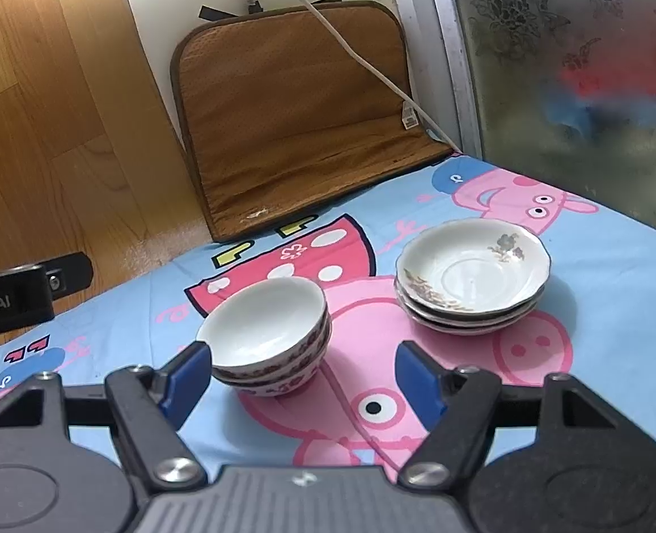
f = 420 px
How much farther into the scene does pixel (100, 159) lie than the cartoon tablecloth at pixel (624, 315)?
By about 244 mm.
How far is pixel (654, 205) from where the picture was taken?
I'd say 436 mm.
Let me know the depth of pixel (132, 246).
Close to 559 mm.
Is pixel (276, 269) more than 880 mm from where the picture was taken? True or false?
false
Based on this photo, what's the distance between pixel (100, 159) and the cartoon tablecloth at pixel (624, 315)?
Around 611 mm.
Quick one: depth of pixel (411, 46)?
That's 634 mm.
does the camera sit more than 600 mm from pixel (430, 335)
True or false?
false
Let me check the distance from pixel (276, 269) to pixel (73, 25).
Roughly 413 mm in a straight line.
